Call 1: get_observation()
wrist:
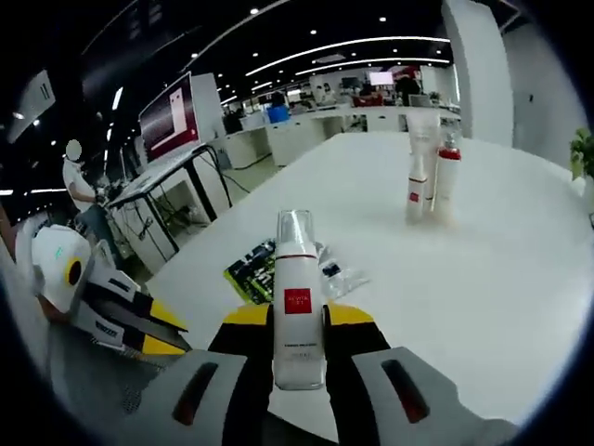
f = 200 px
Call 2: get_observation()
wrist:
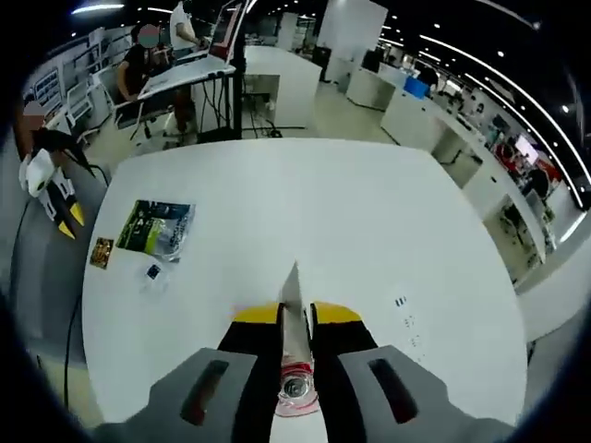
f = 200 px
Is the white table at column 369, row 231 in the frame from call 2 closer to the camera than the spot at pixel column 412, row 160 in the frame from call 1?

no

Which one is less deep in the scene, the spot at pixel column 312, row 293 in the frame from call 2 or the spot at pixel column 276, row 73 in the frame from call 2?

the spot at pixel column 312, row 293 in the frame from call 2

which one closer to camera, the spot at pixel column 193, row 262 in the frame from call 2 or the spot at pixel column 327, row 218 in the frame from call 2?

the spot at pixel column 193, row 262 in the frame from call 2

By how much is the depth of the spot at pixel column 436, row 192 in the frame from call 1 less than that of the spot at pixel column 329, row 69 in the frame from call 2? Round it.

305 cm

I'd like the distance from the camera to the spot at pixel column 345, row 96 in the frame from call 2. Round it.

325 cm

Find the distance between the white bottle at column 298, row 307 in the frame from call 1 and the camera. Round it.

11 cm

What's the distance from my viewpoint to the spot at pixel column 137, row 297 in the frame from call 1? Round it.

15 cm

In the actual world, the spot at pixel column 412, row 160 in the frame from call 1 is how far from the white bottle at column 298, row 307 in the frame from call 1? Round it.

29 cm

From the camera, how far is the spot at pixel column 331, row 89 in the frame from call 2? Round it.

336 cm

